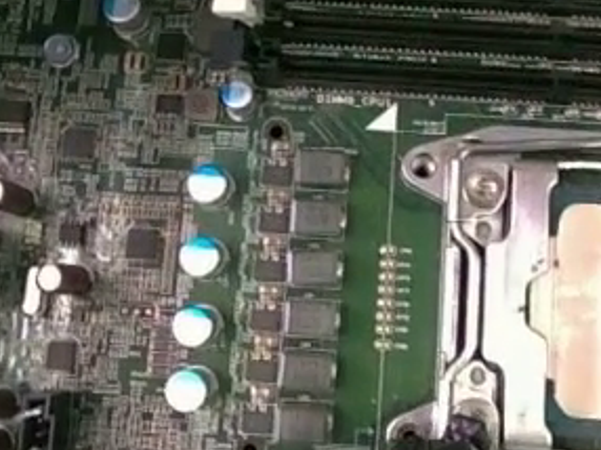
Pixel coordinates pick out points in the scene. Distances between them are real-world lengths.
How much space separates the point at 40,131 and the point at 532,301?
11.2cm

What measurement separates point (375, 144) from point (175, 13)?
0.054m

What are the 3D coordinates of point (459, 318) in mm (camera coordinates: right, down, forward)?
(33, 19, 171)

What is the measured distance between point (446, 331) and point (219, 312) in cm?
4.7

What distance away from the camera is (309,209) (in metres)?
0.174

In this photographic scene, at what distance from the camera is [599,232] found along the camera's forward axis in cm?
16.6

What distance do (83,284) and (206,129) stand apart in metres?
0.042

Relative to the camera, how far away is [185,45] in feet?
0.613

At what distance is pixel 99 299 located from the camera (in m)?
0.182

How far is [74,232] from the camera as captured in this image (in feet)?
0.601

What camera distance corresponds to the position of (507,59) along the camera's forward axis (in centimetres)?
17.9

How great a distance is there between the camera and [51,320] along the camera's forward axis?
0.183m

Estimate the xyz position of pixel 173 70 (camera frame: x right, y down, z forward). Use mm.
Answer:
(-28, -35, 186)

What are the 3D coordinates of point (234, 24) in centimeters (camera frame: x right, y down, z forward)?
(-1.4, -4.3, 17.5)

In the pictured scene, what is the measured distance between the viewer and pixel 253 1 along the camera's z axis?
0.170 meters

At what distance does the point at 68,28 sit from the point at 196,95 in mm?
35

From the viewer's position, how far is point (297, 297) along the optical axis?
174mm

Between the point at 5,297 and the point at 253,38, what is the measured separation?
0.249 feet
